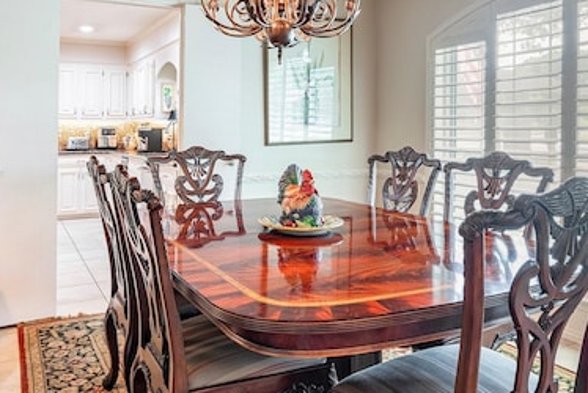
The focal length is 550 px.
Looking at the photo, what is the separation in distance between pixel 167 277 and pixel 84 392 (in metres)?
1.46

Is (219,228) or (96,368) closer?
(219,228)

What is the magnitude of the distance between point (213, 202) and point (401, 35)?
235cm

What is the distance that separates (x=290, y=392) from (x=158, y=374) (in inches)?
16.7

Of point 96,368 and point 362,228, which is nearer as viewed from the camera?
point 362,228

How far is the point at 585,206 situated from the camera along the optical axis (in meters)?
1.19

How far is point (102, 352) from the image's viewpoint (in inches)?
123

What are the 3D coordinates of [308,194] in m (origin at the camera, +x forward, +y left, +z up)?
(2.21, -0.06, 0.01)

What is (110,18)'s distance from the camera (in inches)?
272

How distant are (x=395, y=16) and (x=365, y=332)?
3.82 meters

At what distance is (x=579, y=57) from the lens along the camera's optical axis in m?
3.06

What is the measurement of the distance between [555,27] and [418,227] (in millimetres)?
1732

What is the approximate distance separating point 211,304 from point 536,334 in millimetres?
783

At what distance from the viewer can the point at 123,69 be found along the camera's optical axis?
9.05 m

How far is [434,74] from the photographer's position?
4195 millimetres

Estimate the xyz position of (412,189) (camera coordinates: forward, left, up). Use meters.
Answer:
(3.09, -0.68, 0.04)

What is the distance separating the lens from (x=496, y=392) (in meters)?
1.44

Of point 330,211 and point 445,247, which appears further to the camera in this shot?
point 330,211

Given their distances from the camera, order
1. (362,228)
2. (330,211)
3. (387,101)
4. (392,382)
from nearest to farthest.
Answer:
(392,382)
(362,228)
(330,211)
(387,101)

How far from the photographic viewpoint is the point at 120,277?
229 cm

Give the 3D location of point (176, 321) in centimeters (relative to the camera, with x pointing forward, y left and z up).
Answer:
(157, 33, -35)

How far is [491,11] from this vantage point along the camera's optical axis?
3626mm

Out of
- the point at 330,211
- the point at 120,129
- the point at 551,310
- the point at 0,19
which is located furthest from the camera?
the point at 120,129
